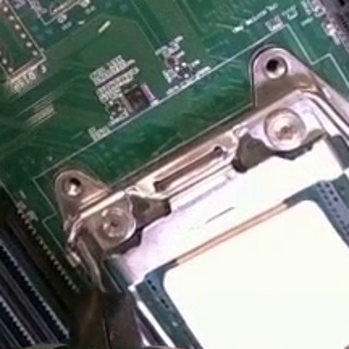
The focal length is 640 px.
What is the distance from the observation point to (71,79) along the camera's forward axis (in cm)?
15.4

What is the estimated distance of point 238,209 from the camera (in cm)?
15.6

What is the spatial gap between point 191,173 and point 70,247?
37 mm

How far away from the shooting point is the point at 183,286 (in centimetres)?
16.2

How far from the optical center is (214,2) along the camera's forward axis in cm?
14.8

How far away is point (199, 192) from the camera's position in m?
0.156

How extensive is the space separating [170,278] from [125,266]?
0.038 ft

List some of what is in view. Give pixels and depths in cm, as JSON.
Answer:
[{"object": "cpu", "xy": [281, 283], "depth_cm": 16.2}]

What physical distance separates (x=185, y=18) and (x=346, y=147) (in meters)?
0.047

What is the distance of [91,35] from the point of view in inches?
5.91

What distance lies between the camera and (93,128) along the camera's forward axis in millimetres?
158

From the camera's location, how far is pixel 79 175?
6.32 inches

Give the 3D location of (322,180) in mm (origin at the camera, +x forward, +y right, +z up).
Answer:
(155, 33, -1)

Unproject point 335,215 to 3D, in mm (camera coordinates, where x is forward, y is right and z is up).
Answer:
(158, 36, -9)

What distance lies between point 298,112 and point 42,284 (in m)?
0.078
